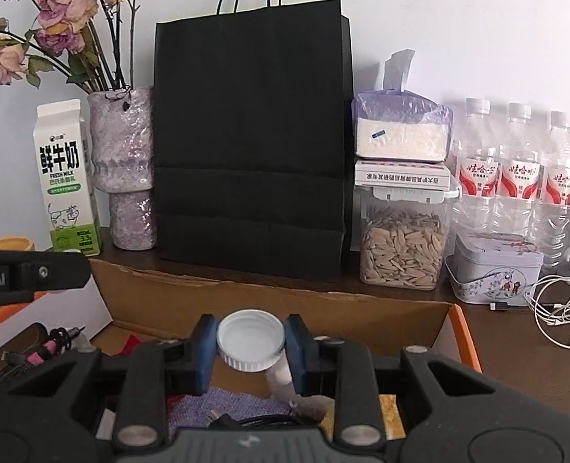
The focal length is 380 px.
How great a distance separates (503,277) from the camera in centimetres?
37.2

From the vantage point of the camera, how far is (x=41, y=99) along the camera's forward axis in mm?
633

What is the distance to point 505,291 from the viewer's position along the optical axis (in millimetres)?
376

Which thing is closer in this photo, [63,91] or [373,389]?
[373,389]

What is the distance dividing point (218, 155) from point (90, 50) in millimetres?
230

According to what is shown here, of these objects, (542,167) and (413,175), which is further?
(542,167)

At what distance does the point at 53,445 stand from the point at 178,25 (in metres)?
0.491

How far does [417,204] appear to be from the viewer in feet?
1.296

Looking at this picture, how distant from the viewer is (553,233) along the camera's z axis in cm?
41.9

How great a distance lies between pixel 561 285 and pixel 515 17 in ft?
1.167

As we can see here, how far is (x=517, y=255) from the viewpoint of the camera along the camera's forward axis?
1.203ft

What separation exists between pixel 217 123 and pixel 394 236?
0.808ft

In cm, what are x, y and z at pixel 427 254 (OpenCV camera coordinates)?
(16.0, 2.6, 40.6)

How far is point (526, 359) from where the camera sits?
0.945ft

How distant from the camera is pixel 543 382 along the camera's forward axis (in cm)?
25.5

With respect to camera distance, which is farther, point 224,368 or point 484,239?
point 484,239

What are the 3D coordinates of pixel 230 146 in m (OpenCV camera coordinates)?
(-0.065, -0.102, 0.447)

